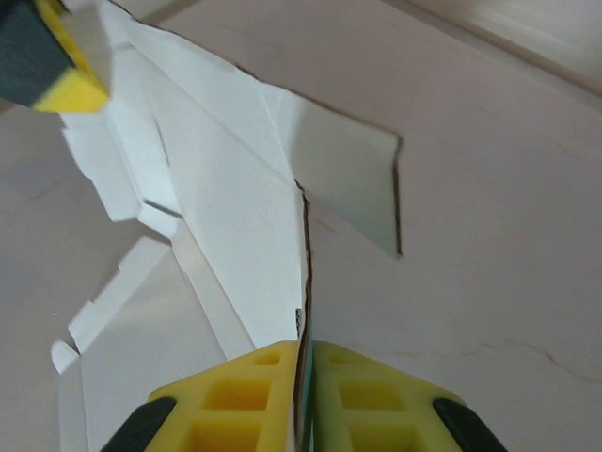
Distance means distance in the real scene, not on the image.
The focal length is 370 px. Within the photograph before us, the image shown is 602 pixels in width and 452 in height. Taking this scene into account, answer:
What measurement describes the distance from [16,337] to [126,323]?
11.2 centimetres

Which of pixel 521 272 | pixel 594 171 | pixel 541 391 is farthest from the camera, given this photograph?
pixel 594 171

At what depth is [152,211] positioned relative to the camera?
12.03 inches

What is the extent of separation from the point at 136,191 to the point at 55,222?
189 mm

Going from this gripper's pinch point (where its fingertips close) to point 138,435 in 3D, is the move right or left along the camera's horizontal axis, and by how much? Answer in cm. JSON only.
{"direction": "left", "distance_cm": 2.5}

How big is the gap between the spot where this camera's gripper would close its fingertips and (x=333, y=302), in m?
0.221

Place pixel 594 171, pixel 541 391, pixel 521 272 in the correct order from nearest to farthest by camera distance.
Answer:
1. pixel 541 391
2. pixel 521 272
3. pixel 594 171

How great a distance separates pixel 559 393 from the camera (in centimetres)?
25.4

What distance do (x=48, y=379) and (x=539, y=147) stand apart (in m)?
0.499

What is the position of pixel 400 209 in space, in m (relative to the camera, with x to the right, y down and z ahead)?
(0.094, -0.015, 0.345)

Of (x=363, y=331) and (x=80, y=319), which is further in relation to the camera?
(x=80, y=319)

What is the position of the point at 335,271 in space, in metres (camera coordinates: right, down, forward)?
(0.032, 0.040, 0.325)

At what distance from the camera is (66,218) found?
40.7cm

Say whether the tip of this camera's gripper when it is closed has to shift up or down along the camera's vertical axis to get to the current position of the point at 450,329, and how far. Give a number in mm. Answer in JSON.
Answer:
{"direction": "down", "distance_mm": 47}

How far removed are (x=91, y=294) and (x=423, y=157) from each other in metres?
0.352

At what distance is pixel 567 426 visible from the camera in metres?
0.244

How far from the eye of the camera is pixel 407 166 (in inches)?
14.46

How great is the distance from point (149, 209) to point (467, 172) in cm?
29.1

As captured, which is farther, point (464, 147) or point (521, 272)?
point (464, 147)

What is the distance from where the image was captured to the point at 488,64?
419mm

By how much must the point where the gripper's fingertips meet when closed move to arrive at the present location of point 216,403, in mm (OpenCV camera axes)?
(-17, -1, -26)

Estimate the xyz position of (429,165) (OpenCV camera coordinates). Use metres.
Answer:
(0.128, -0.060, 0.364)

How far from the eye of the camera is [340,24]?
500 millimetres

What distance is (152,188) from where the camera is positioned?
11.33 inches

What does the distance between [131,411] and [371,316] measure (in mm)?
208

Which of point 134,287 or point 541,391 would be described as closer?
point 541,391

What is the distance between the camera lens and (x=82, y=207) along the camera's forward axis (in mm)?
411
